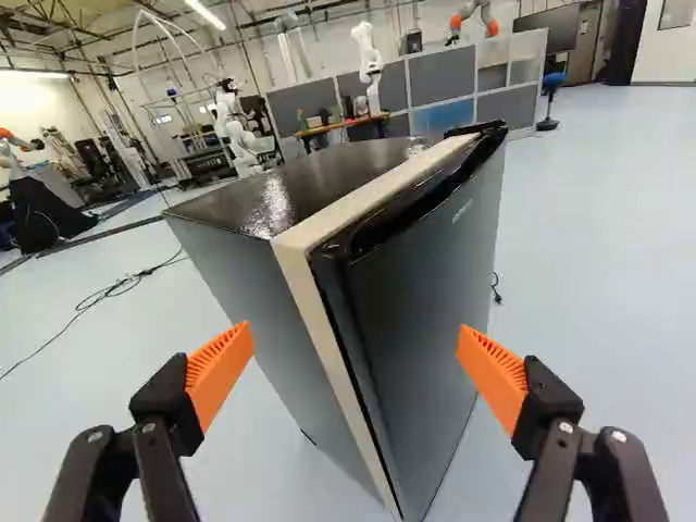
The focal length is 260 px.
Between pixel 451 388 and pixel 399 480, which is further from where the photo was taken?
pixel 451 388

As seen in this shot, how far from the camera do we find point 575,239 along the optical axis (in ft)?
4.902

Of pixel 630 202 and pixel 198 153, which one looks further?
pixel 198 153

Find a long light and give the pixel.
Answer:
(203, 14)

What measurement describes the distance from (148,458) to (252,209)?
289mm

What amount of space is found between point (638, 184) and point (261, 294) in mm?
2839

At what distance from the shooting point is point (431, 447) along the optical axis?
0.520m

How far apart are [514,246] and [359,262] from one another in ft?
5.331

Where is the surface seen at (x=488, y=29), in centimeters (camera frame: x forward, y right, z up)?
(310.7, 158.3, 297.2)

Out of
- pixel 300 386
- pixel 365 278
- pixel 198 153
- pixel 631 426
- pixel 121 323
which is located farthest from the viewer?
pixel 198 153

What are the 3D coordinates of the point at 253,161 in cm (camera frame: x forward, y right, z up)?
(240.6, -98.2, 102.9)

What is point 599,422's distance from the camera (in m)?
0.730

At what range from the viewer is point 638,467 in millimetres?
86

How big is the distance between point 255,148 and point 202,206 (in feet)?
7.928

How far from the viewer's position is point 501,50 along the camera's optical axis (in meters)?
3.081

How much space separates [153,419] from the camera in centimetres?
10.0

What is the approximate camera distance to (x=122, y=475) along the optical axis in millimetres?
101

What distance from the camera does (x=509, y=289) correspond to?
1.237 meters
